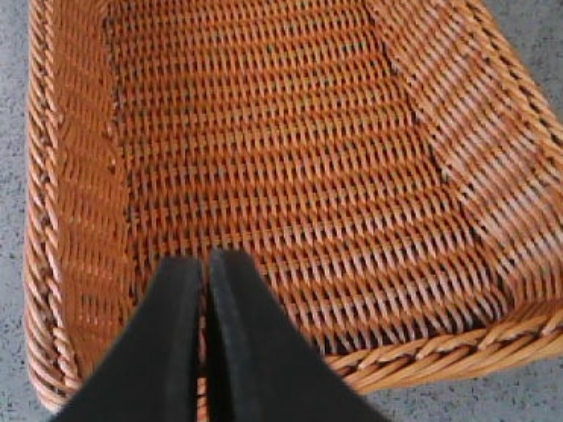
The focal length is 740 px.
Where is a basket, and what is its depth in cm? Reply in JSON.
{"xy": [273, 73], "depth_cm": 44.3}
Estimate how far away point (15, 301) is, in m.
0.361
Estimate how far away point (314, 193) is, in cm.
38.3
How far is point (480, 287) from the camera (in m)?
0.342
